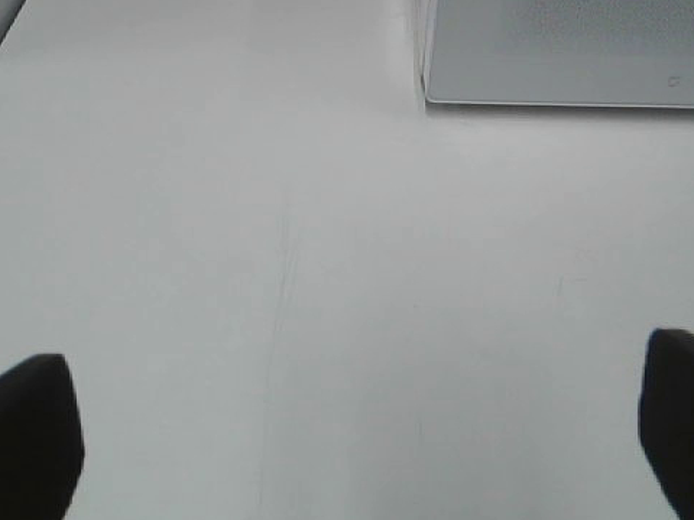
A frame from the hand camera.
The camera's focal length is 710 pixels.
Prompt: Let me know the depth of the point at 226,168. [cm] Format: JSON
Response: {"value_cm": 50.9}

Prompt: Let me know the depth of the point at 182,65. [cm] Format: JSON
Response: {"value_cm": 58.0}

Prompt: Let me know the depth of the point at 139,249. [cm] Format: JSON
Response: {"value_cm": 46.5}

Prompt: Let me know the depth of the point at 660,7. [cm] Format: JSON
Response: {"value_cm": 45.7}

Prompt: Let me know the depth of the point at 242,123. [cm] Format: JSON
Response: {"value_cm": 53.7}

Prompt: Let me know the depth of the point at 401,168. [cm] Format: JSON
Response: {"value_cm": 50.8}

